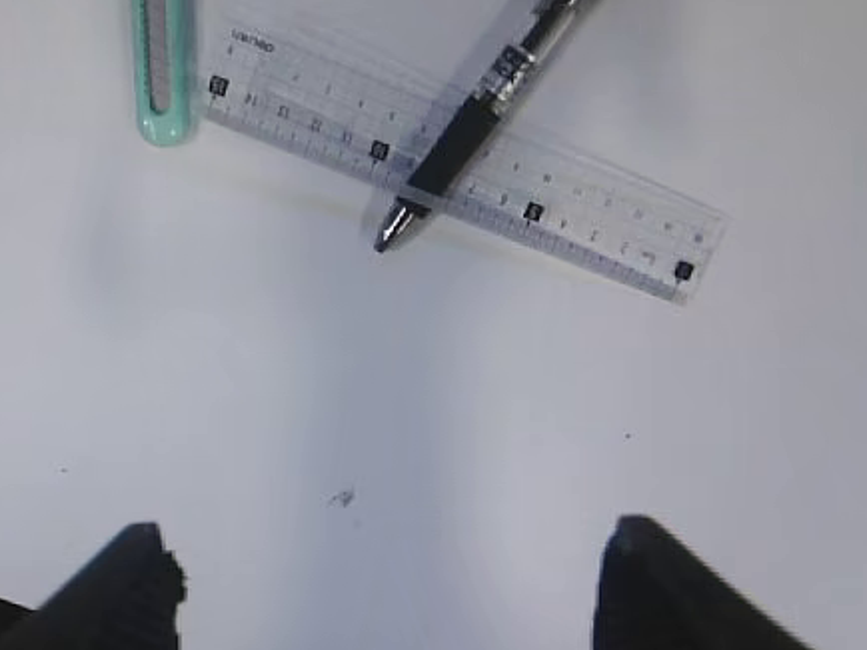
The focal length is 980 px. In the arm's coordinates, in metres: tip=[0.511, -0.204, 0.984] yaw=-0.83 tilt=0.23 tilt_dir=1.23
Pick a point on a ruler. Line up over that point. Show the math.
Ruler: at (474, 161)
Where the gripper would land: (431, 286)
Gap right in the picture ~ 0.012 m
Gap up in the picture ~ 0.039 m
Picture right, in the arm's axes = (cos(yaw), sin(yaw)) = (cos(-0.83), sin(-0.83)) = (0.675, -0.738)
Picture up, in the arm's axes = (-sin(yaw), cos(yaw)) = (0.738, 0.675)
Move = gap right * picture right + gap up * picture up = 0.012 * (0.675, -0.738) + 0.039 * (0.738, 0.675) = (0.037, 0.017) m
Goal = tip + move = (0.511, -0.204) + (0.037, 0.017) = (0.548, -0.187) m
Length of the move = sqrt(0.037**2 + 0.017**2) = 0.041 m
Lined up before moving (within 0.02 m)? 0.041 >= 0.02, so no
